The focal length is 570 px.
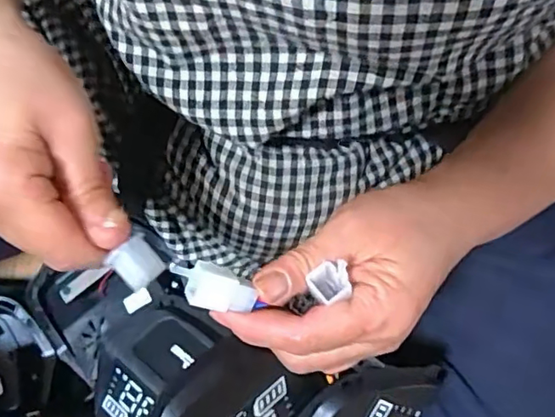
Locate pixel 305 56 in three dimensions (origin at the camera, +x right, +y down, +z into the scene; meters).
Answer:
(0.012, -0.073, 0.284)

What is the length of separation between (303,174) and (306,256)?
0.261 feet

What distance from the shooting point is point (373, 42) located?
0.793 feet

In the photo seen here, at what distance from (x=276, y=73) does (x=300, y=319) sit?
4.74 inches

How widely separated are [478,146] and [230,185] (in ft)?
0.444

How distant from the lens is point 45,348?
0.442 meters

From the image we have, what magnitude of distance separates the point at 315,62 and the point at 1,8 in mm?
143

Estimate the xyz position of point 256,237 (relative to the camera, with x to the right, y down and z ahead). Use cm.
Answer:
(-1.4, 1.8, 34.8)

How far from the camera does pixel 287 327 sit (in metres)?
0.255

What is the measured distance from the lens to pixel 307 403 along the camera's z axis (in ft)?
1.054

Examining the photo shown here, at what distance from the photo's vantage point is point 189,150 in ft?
1.130

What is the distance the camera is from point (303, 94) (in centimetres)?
28.0

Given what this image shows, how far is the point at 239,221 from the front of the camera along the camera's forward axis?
13.45 inches

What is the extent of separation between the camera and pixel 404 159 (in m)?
0.376

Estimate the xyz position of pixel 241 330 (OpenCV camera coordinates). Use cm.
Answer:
(-1.8, 5.7, 26.2)

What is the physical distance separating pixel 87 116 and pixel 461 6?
0.151 meters

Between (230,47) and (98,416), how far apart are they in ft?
0.938

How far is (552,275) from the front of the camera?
402mm
